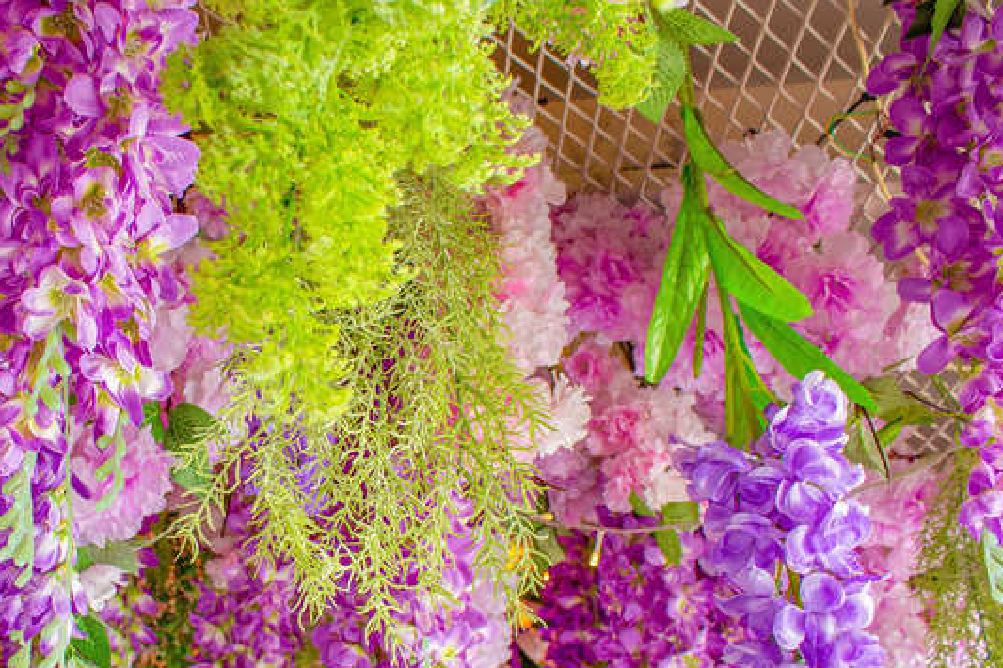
The green leaf located at (676,292): how wide, in cm? Digits only.
3.5
Report the longest visible dimension of the green leaf located at (676,292). [cm] Digits only.
15.2
What's the distance from my viewpoint to the drooping flower strand located at (964,224), in cm? Digits only.
98.9
what depth is the purple wisteria garland located at (800,580) at
[cm] Digits only.
88.3
